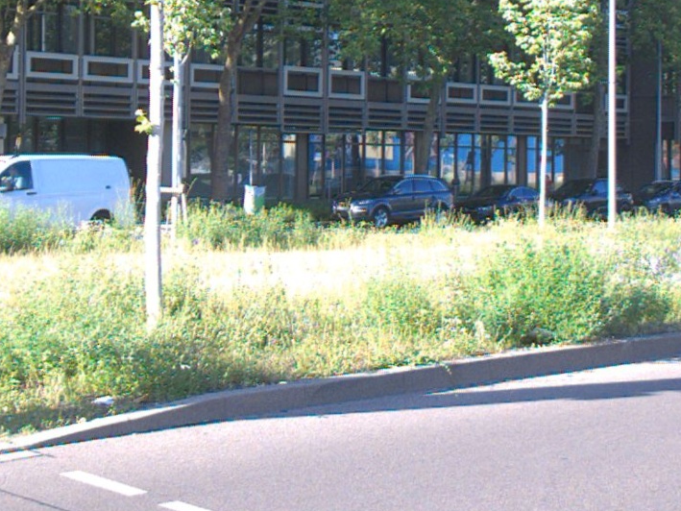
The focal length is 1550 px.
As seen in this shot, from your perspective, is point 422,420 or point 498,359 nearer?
point 422,420

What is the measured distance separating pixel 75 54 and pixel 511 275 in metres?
45.4

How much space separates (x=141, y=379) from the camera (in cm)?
904

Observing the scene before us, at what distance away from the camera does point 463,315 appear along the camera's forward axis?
1251 centimetres

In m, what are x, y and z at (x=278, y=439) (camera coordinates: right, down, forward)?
(-0.33, 0.92, 8.27)

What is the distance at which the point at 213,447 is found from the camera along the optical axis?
26.3 feet

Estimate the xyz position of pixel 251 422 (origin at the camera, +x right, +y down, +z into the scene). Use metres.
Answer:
(-0.51, 0.89, 8.83)

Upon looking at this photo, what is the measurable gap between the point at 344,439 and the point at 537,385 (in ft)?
8.81

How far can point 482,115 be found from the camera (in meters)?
71.6

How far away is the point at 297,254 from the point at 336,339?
1135 cm

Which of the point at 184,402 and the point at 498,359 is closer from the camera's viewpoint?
the point at 184,402

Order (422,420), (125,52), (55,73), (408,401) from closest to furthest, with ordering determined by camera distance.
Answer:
(422,420)
(408,401)
(55,73)
(125,52)

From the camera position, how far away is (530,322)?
1209 centimetres

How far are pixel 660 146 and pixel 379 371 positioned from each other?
7067cm

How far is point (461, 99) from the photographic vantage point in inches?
2723

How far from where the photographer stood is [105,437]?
802cm

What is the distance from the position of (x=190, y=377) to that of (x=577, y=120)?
2694 inches

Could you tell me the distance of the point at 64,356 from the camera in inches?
361

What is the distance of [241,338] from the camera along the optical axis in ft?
35.8

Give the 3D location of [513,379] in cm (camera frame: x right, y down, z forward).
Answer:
(119, 82, 1098)

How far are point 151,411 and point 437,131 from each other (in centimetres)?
6202

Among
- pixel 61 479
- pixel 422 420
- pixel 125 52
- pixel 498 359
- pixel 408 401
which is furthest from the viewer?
pixel 125 52

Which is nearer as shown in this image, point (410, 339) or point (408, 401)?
point (408, 401)
